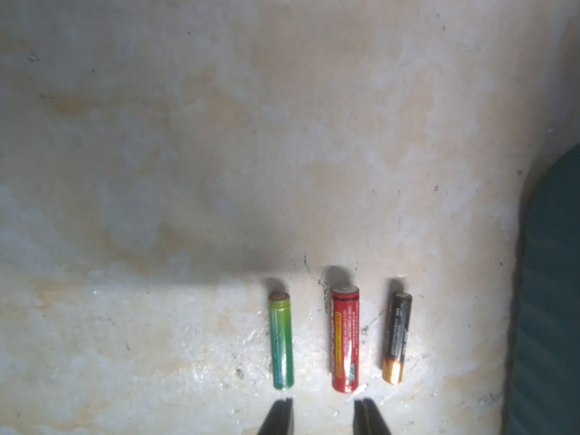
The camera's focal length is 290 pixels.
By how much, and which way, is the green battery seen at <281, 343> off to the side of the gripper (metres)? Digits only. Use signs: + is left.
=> 0.023
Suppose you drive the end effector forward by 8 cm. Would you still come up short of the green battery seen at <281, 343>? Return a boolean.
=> false
